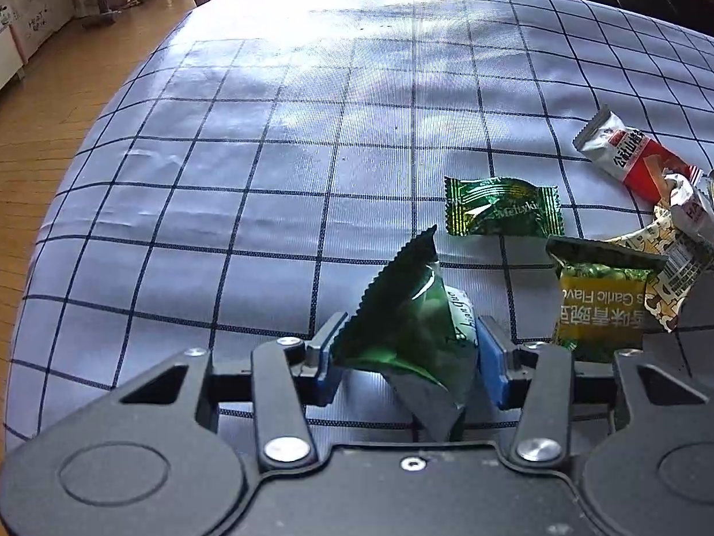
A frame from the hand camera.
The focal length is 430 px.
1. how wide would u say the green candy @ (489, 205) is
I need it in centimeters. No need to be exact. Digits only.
3
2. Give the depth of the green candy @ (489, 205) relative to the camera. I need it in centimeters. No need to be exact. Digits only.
19
